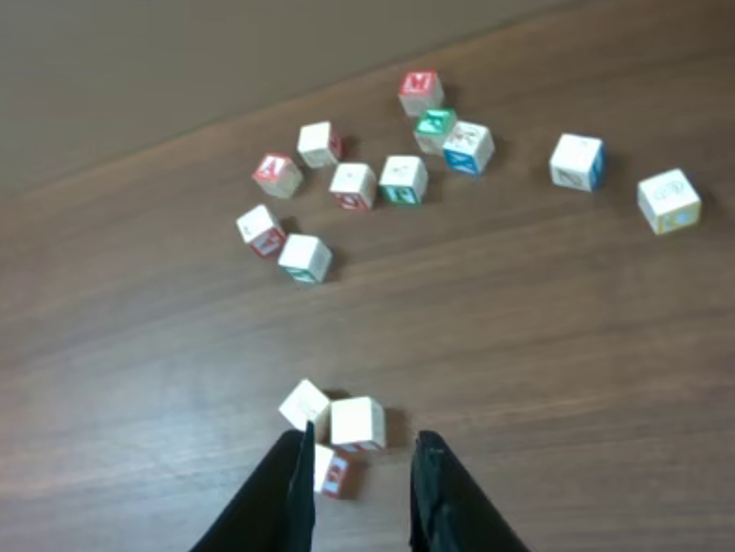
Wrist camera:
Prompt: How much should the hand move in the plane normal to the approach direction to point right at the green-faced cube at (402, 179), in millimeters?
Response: You'd move 31 millimeters right and 97 millimeters down.

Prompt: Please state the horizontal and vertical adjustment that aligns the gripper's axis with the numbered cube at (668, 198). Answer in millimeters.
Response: You'd move 210 millimeters right and 77 millimeters down.

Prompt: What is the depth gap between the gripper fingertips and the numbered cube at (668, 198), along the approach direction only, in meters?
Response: Estimated 0.319 meters.

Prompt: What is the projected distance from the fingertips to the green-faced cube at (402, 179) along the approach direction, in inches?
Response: Roughly 16.3 inches ahead of the tips.

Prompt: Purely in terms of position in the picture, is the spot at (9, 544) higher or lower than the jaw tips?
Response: In the picture, the spot at (9, 544) appears lower than the jaw tips.

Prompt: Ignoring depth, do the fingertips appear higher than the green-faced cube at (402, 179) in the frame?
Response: No.

